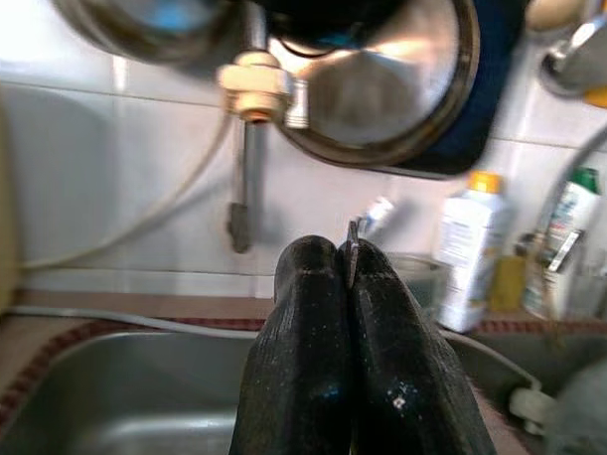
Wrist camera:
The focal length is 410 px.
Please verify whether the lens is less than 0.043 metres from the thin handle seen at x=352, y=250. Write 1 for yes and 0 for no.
0
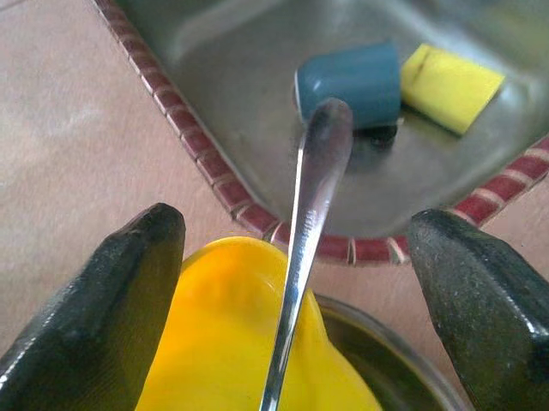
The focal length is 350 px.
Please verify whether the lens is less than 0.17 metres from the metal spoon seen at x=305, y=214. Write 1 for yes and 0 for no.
1
